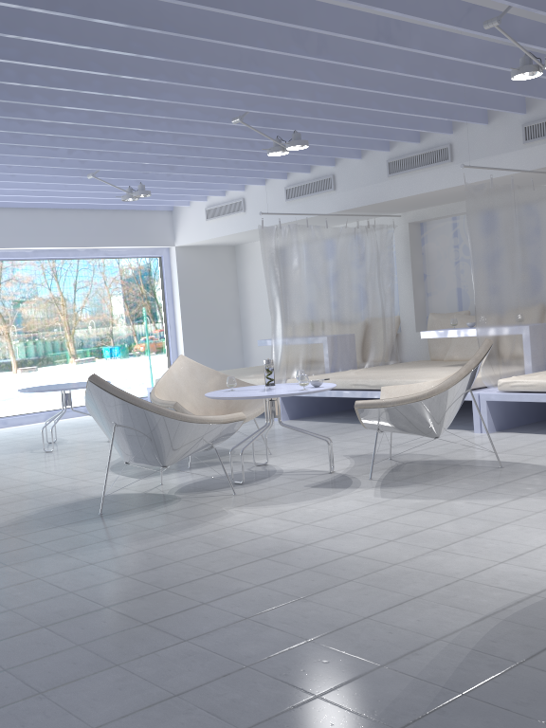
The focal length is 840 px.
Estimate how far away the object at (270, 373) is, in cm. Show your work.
Opposite edges: (268, 358), (270, 387)
Real size ≈ 18.6 cm
Size in pixels = √((270 - 268)² + (387 - 358)²) = 29 px
Depth = focal length · real size / size in pixels = 840 · 18.6 / 29 = 538.8 cm
